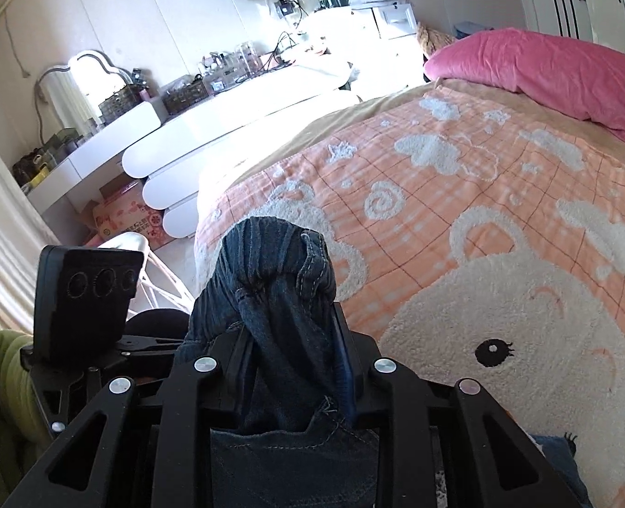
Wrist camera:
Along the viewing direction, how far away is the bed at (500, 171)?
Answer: 13.1 in
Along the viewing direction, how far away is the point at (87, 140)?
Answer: 36.6 in
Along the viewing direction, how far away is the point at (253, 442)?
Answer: 3.8 in
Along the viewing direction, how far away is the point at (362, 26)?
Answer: 43.4 in
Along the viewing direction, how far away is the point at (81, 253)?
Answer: 5.0 in
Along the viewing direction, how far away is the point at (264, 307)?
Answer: 4.2 in
